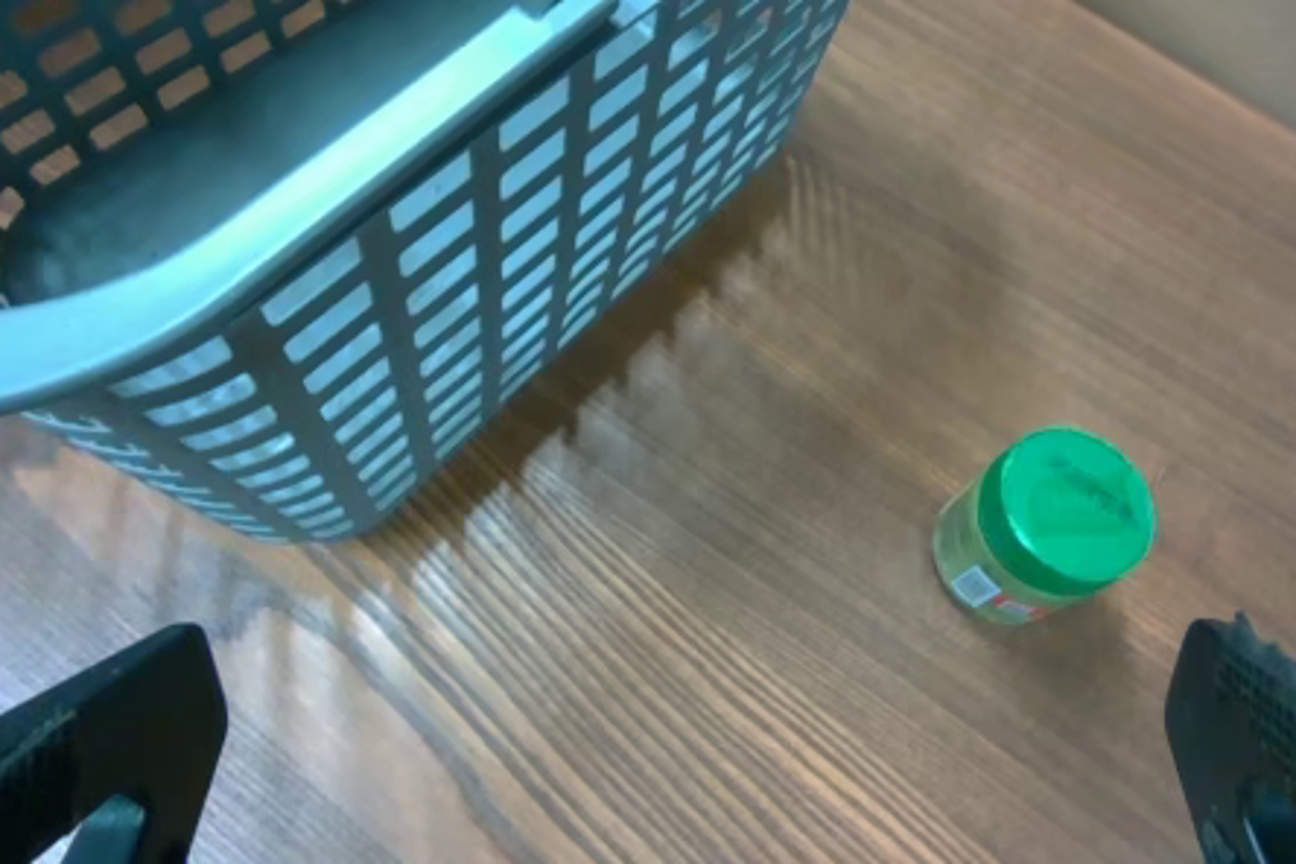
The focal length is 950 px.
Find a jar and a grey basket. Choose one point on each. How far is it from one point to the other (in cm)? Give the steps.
Jar: pixel (1052, 523), depth ≈ 37.6 cm
Grey basket: pixel (267, 100), depth ≈ 50.7 cm
Gap across the image ≈ 42.4 cm
Depth gap = 50.7 − 37.6 = 13.1 cm
Total distance = √(gap across the image² + depth gap²) = √(42.4² + 13.1²) = 44.4 cm
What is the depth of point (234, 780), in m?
0.371
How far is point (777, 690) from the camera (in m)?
0.413
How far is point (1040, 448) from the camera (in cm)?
39.2
